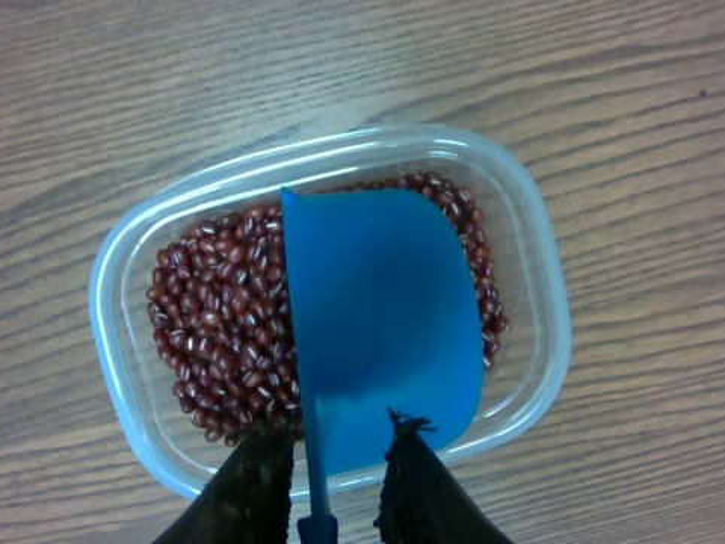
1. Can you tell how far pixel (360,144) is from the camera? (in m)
0.163 m from the camera.
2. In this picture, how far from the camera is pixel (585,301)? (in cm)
24.7 cm, roughly.
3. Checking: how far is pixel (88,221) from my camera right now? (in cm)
It's about 22.8 cm away.
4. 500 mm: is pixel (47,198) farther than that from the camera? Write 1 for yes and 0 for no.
0
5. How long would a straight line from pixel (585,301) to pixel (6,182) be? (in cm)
It comes to 28.6 cm.
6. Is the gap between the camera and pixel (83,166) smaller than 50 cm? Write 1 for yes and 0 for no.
1
